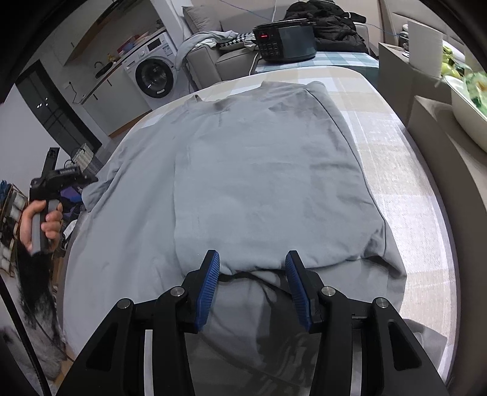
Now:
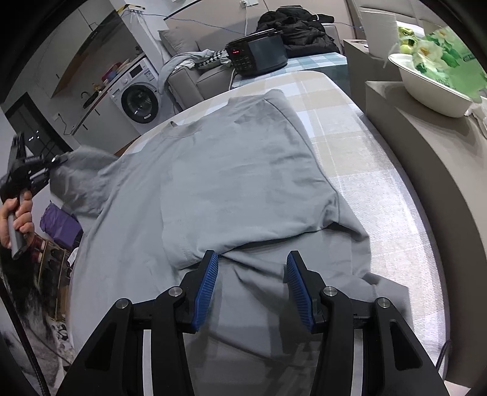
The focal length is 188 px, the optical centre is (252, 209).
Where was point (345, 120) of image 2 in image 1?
[388, 131]
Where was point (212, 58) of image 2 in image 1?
[235, 40]
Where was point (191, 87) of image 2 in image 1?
[210, 67]
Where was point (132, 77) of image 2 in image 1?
[150, 50]
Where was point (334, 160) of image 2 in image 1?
[379, 175]
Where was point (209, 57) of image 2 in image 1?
[232, 39]
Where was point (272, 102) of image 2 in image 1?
[316, 96]
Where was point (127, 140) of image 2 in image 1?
[135, 114]
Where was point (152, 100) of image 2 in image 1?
[167, 75]
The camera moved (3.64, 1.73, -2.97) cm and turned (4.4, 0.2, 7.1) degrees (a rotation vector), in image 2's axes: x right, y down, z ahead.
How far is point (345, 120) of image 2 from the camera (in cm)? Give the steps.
Same point in image 1: (388, 131)
Lens distortion: too large to triangulate
Depth by eye ≈ 23.3 cm
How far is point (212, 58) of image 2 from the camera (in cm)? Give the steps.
Same point in image 1: (235, 40)
Lens distortion: too large to triangulate
Depth by eye ≈ 128.3 cm
